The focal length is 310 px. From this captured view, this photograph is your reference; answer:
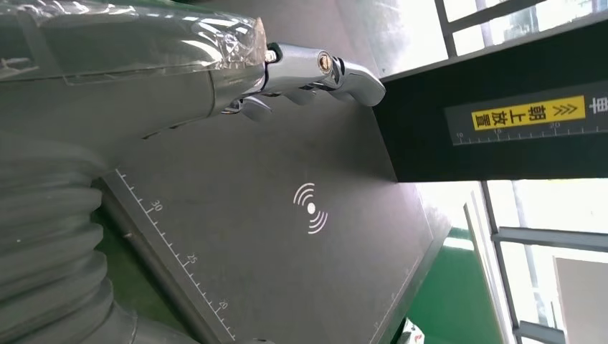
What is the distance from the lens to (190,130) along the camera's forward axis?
0.240 meters

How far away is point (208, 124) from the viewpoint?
251mm
